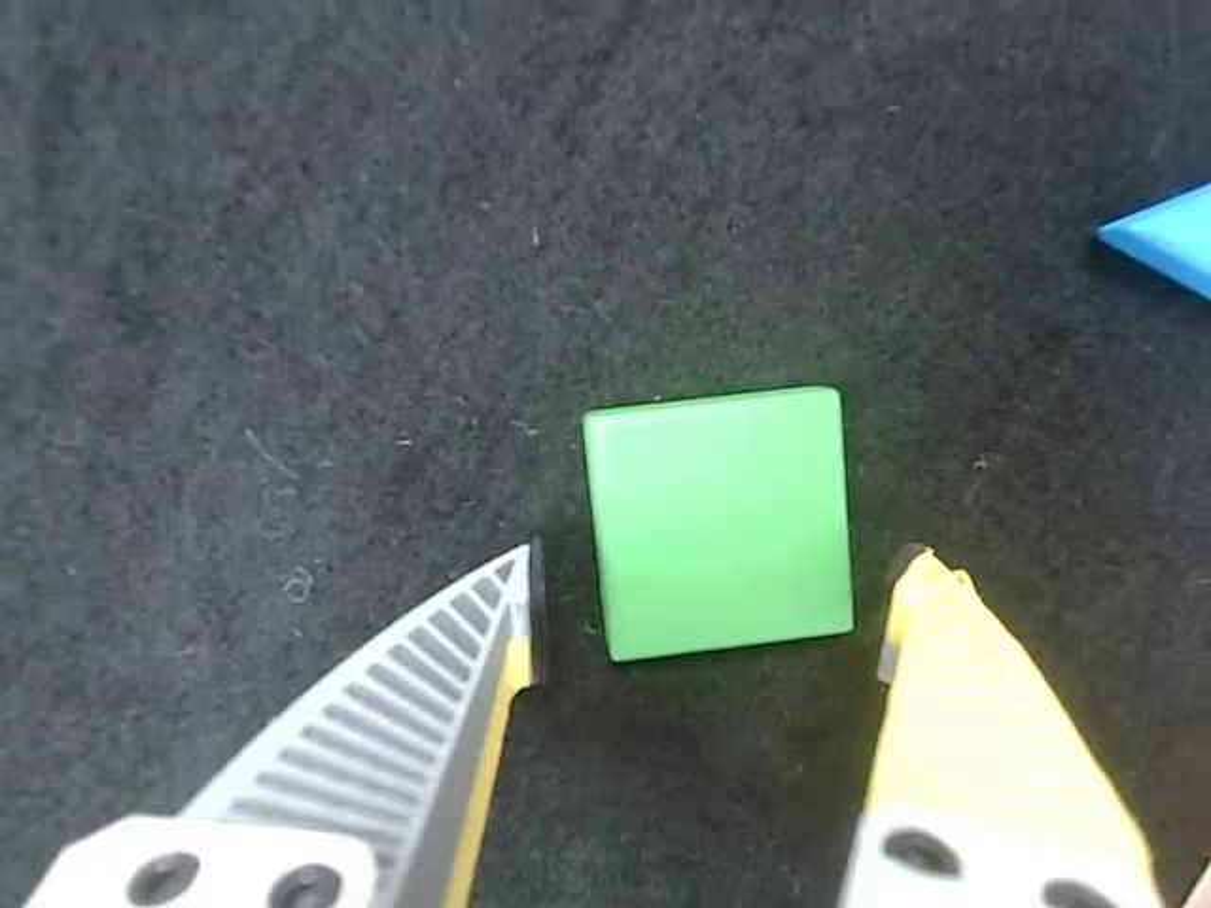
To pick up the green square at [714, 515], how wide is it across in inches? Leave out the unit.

1.5

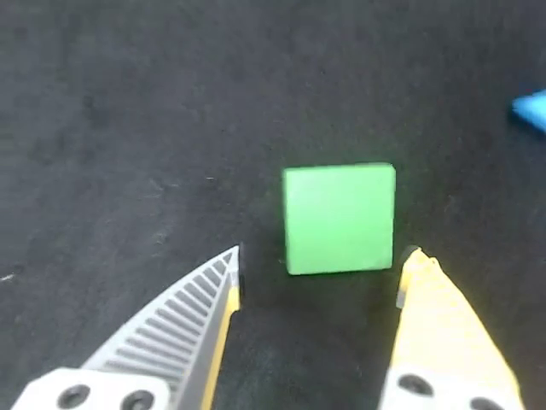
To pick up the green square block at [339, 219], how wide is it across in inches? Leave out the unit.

1.5

